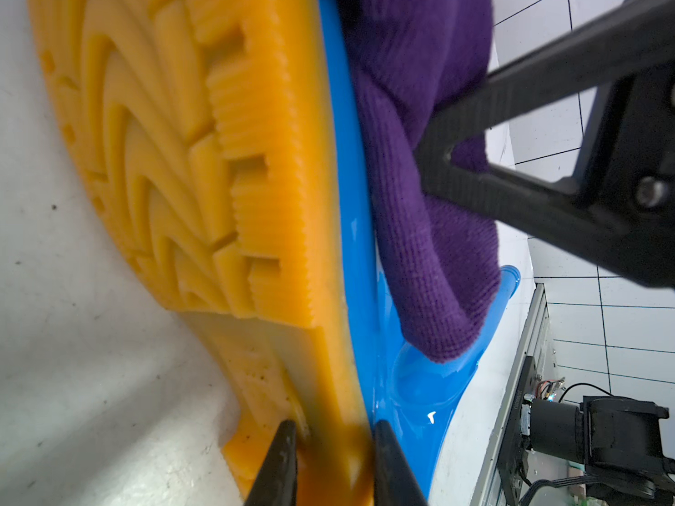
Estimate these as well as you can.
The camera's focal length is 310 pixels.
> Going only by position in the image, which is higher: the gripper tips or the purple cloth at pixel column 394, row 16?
the purple cloth at pixel column 394, row 16
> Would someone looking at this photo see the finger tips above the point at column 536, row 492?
yes
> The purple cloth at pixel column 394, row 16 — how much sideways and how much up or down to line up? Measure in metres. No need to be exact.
0.01 m right / 0.10 m up
